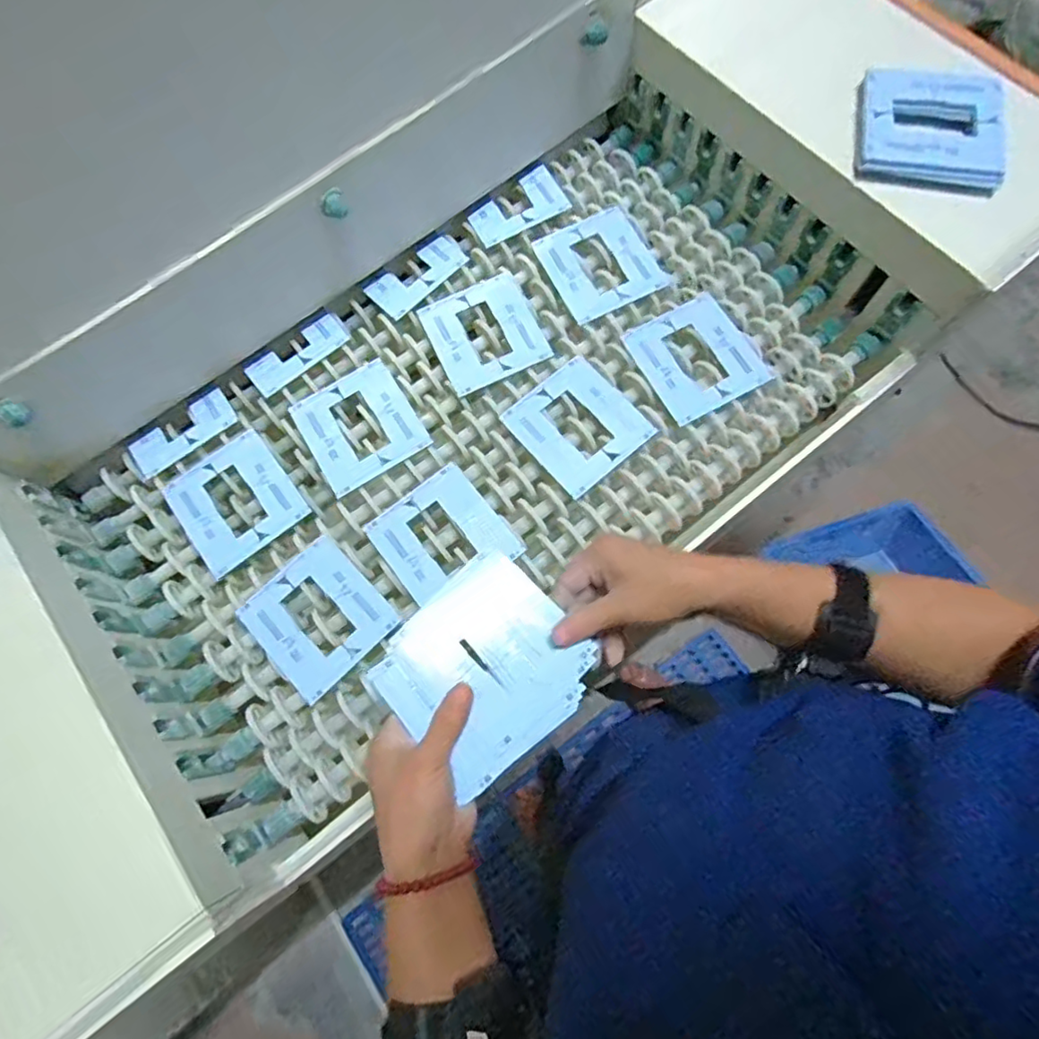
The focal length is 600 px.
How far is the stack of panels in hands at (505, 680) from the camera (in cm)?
42.1
